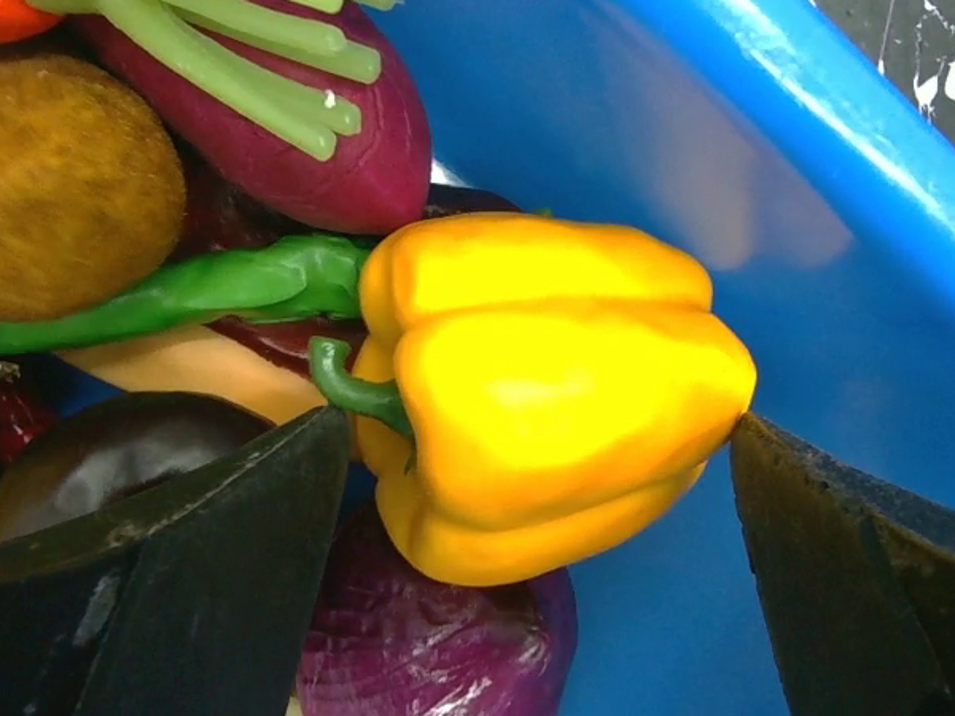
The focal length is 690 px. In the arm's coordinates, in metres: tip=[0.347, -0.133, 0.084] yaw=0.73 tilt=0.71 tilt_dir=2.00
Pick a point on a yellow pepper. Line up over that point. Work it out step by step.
Yellow pepper: at (545, 389)
Going straight down, the gripper lands at: (535, 427)
Offset right in the image ≈ -0.005 m
Offset up in the image ≈ 0.017 m
Image right, in the arm's axes = (cos(yaw), sin(yaw)) = (cos(0.73), sin(0.73)) = (0.745, 0.667)
Image up, in the arm's axes = (-sin(yaw), cos(yaw)) = (-0.667, 0.745)
Move = offset right × image right + offset up × image up = -0.005 × (0.745, 0.667) + 0.017 × (-0.667, 0.745) = (-0.015, 0.009) m
New position = tip + move = (0.347, -0.133) + (-0.015, 0.009) = (0.332, -0.124) m
Length of the move = √((-0.015)² + 0.009²) = 0.017 m
Already lined up (within 0.02 m)? 0.017 < 0.02, so yes
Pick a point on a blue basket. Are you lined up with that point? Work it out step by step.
Blue basket: at (653, 99)
Going straight down, the gripper lands at: (535, 427)
Offset right in the image ≈ 0.011 m
Offset up in the image ≈ 0.064 m
Image right, in the arm's axes = (cos(yaw), sin(yaw)) = (cos(0.73), sin(0.73)) = (0.745, 0.667)
Image up, in the arm's axes = (-sin(yaw), cos(yaw)) = (-0.667, 0.745)
Move = offset right × image right + offset up × image up = 0.011 × (0.745, 0.667) + 0.064 × (-0.667, 0.745) = (-0.034, 0.055) m
New position = tip + move = (0.347, -0.133) + (-0.034, 0.055) = (0.313, -0.078) m
Length of the move = √((-0.034)² + 0.055²) = 0.065 m
Lined up (within 0.02 m)? 0.065 ≥ 0.02, so no
